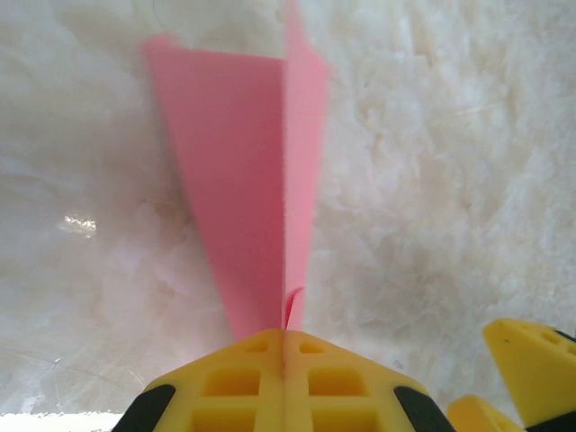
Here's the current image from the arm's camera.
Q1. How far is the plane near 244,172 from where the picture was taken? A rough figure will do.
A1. 18 centimetres or so.

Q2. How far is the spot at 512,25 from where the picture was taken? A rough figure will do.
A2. 35 centimetres or so.

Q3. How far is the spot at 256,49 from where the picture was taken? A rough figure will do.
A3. 18 centimetres or so.

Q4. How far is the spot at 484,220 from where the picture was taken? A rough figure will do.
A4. 33 centimetres or so.

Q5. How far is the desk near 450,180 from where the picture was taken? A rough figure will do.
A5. 29 centimetres or so.

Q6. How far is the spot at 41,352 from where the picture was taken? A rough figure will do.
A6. 13 centimetres or so.

